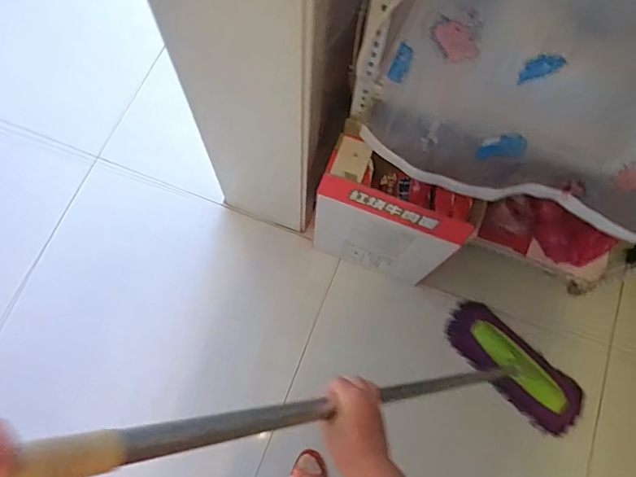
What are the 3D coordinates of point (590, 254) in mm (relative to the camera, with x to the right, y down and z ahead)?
(707, 41, 1217)

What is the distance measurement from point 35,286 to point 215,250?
19.29 inches

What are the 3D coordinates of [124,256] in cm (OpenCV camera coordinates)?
(-57.9, 5.5, 140.2)

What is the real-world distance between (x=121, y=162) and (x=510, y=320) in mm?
1228

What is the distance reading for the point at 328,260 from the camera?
1303 mm

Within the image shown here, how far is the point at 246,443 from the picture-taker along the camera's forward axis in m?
1.16

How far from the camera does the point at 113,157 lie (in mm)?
1419

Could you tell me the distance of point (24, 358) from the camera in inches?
49.16

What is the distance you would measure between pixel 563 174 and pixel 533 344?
0.64m

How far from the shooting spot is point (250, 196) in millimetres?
1281

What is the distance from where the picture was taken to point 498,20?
2.246ft

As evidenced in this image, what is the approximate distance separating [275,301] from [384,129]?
69.0 cm

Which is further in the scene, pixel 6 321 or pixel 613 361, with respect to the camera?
pixel 613 361

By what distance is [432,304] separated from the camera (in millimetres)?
1315

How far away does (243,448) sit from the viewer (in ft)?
3.78

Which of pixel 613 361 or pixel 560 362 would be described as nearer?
pixel 560 362

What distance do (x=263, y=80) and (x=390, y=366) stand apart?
837mm

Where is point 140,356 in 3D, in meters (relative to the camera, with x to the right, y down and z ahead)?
(-0.506, 0.337, 1.337)

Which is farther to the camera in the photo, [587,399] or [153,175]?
[153,175]

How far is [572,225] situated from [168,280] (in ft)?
3.70

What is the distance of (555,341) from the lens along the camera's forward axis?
126.9 centimetres
